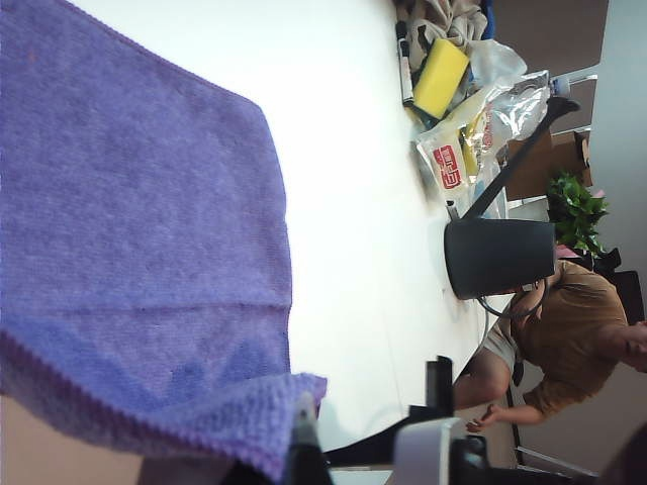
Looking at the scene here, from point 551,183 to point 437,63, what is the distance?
0.883 metres

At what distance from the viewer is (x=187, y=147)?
29.6 centimetres

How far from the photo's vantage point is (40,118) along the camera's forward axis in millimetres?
216

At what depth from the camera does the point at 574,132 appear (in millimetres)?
1352

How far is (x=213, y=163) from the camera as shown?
1.034 feet

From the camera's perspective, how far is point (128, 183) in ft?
0.828

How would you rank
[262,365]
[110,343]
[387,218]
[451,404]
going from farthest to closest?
1. [387,218]
2. [262,365]
3. [451,404]
4. [110,343]

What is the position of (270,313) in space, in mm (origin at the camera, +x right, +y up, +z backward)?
(-46, -53, -344)

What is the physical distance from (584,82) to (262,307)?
1.794 metres

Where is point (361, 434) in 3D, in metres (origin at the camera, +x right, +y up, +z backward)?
(0.028, -0.184, -0.442)

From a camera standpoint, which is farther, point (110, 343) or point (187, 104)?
point (187, 104)

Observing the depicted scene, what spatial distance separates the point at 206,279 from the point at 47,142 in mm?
116

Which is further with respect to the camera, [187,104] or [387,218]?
[387,218]

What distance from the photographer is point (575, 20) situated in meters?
1.018

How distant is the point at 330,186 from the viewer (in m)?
0.461

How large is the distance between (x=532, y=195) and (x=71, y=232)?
1.469 metres

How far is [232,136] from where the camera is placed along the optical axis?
335mm

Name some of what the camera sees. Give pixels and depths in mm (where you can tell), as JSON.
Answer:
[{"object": "seated person", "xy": [561, 334]}, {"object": "yellow sponge", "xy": [442, 77], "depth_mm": 711}]
